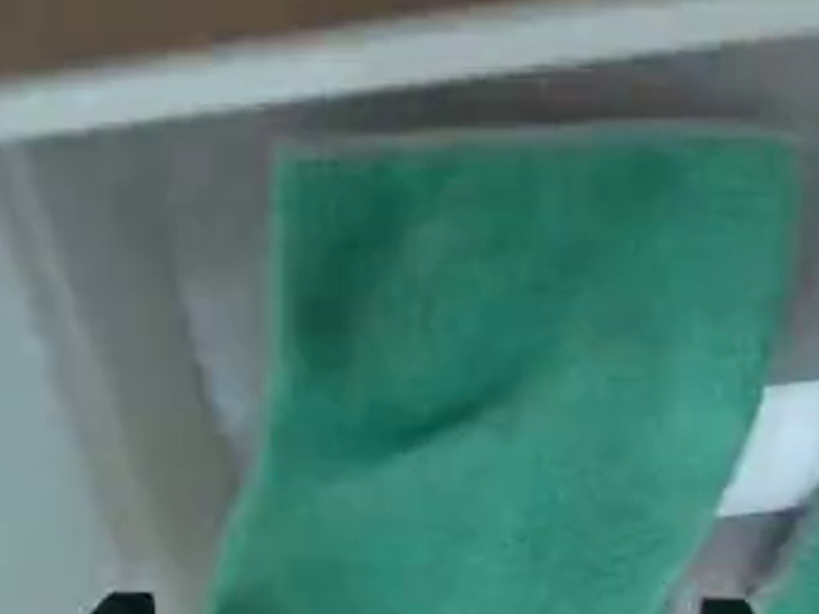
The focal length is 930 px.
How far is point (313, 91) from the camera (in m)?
0.16
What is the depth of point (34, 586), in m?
0.24
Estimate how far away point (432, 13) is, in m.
0.18
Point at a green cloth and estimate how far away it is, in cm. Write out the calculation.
Position in the image: (522, 331)
Opposite edges: (268, 431), (704, 530)
Span in pixels = sqrt((704 - 268)^2 + (530 - 431)^2) = 447 px
Actual span: about 9.4 cm
Distance from the camera = focal length * actual span / span in pixels = 930 * 9.4 / 447 = 19.6 cm
